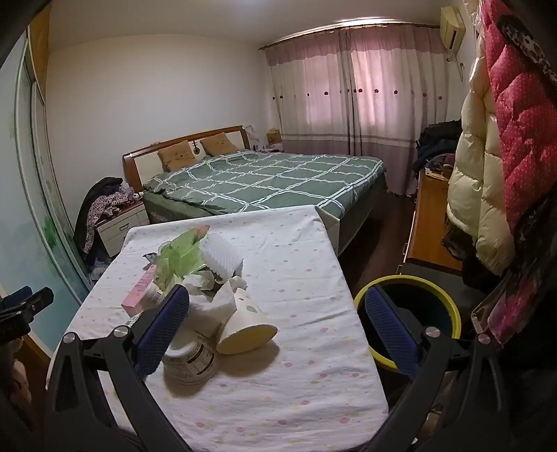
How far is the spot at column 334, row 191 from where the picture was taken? 1.28m.
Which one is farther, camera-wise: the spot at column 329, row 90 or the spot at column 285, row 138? The spot at column 285, row 138.
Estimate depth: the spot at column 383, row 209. 2.42m.
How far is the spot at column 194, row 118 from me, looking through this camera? 2.54m.
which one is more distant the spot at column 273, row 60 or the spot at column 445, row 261 The spot at column 273, row 60.
